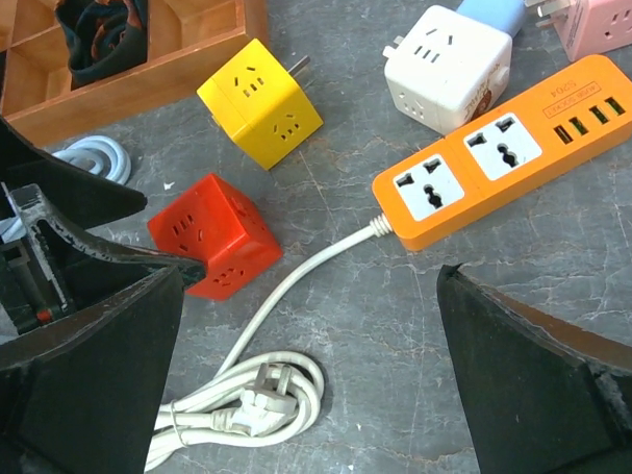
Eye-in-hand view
Which way would a fan aimed from the white plug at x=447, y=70 at the red plastic cube socket push the air, left or right as seen by the camera?
A. right
B. left
B
Picture this frame reflected across its horizontal center line. On which side of the red plastic cube socket, left or right, does the white plug land?
A. right
B. left
A
If you spun the picture half a turn, which of the white plug or the red plastic cube socket would sit lower in the frame?
A. the white plug
B. the red plastic cube socket
A
